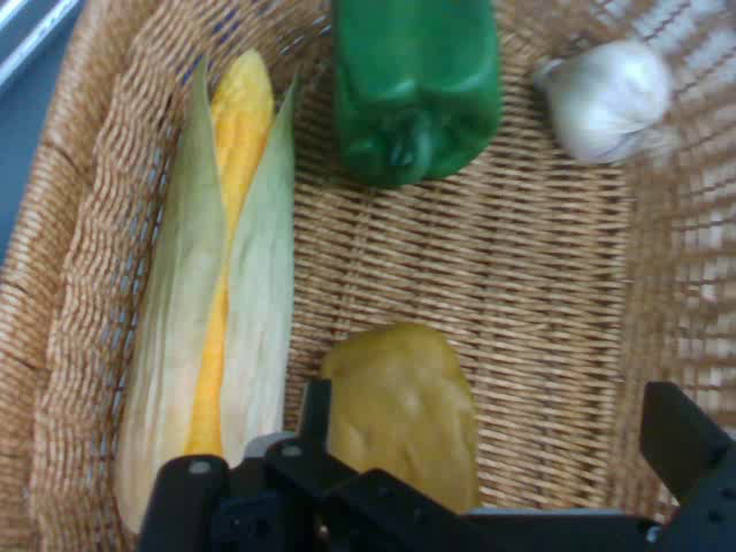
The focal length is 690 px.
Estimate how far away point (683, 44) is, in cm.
28.4
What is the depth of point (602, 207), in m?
0.29
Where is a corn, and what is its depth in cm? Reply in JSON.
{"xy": [224, 299], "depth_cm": 23.2}
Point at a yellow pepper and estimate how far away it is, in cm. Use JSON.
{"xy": [401, 407], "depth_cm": 23.0}
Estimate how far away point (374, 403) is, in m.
0.23
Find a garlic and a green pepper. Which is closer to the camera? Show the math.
Garlic: pixel (607, 98), depth ≈ 27.2 cm
Green pepper: pixel (416, 85), depth ≈ 23.0 cm
Compare the depths: 23.0 < 27.2
Closer: green pepper
